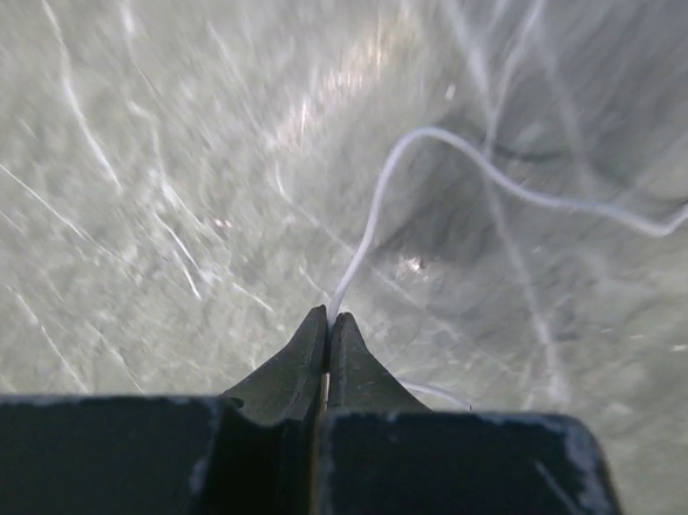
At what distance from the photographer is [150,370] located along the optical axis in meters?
0.233

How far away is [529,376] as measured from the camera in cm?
18.4

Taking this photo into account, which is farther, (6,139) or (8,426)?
(6,139)

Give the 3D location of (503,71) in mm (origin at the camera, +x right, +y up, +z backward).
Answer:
(50, 58, -142)

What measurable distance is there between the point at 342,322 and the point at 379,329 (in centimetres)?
6.4

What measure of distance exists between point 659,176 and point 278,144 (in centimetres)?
12.8

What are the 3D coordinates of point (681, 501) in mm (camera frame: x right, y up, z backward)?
(148, -107, -193)

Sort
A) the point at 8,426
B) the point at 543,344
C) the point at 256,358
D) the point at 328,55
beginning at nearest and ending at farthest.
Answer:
the point at 8,426, the point at 328,55, the point at 543,344, the point at 256,358

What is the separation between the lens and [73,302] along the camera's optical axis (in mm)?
225

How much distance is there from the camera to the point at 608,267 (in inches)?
6.26

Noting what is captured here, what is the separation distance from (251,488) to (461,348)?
0.488 ft

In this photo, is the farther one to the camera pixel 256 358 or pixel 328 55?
pixel 256 358

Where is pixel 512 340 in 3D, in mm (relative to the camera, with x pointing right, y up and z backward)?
(67, -33, -179)

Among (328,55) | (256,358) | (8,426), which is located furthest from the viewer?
(256,358)

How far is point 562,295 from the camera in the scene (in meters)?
0.167

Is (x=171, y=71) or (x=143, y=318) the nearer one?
(x=171, y=71)

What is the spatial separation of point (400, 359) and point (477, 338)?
0.112ft

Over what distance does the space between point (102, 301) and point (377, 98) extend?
16.1 cm

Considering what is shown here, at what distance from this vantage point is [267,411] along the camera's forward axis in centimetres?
7.1

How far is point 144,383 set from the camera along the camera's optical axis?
0.238 meters

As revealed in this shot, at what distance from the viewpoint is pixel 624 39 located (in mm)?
131

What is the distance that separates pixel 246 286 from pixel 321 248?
0.040 metres

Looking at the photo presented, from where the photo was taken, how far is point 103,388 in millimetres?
247
